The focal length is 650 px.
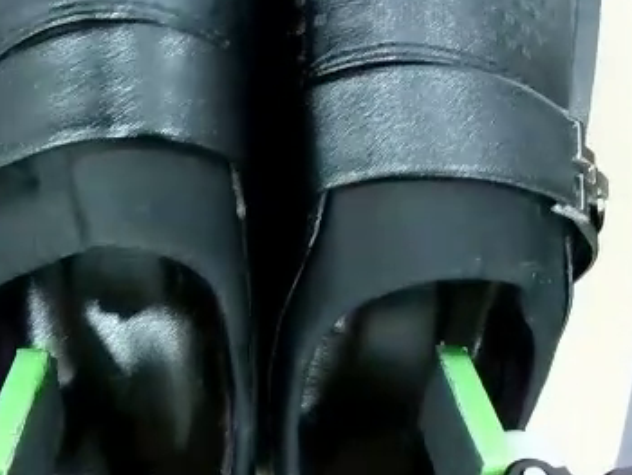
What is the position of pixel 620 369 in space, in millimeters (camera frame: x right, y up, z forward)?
(165, -72, 323)

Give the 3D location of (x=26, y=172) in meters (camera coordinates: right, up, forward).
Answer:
(-0.046, 0.010, 0.098)

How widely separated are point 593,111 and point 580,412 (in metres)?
0.154

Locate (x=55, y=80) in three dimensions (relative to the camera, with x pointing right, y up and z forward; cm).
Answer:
(-4.2, 2.5, 9.8)

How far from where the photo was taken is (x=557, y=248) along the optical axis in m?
0.116

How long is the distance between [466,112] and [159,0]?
0.185ft

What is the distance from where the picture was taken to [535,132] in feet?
0.369

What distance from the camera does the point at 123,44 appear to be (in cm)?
10.2

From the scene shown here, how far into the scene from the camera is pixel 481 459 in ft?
0.344

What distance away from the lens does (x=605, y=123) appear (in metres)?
0.304

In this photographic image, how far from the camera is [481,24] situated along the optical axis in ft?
0.380

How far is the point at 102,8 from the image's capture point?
10.3cm

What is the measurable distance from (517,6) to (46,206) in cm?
9.4

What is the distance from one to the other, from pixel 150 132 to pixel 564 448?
11.93 inches

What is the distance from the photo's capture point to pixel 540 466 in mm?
104

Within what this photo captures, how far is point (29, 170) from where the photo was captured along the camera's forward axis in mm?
97

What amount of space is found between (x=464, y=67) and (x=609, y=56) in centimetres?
23.1
